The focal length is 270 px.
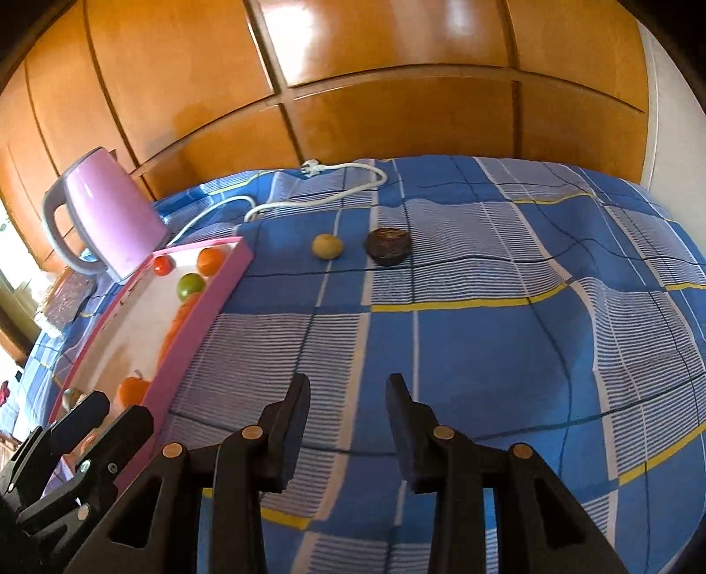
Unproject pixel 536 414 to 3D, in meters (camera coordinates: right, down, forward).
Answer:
(0.107, 0.060, 0.118)

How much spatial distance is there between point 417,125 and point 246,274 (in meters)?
0.353

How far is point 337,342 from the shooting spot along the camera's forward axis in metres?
0.194

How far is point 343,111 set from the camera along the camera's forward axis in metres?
0.357

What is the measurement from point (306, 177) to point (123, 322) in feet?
1.204

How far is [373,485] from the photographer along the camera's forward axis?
0.394 feet

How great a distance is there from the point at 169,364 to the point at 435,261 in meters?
0.238

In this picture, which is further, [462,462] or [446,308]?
[446,308]

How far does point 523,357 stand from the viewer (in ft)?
0.482

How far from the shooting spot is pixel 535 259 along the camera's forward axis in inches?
7.94

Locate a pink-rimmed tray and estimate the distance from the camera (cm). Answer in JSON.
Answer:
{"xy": [212, 305], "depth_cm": 23.0}

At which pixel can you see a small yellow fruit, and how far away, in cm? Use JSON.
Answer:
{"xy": [328, 246], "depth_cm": 25.1}

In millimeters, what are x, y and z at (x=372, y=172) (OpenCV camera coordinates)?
(37, -195, 357)

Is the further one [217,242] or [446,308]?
[217,242]

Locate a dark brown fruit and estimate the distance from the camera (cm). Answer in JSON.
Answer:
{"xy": [388, 245], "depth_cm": 22.9}

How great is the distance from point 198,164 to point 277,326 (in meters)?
0.447

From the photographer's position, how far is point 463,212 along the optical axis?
0.266 metres

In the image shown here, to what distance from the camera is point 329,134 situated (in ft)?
1.278

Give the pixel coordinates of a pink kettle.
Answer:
(104, 221)

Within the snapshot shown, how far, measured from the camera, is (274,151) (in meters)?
0.418

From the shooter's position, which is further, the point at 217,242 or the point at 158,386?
the point at 217,242
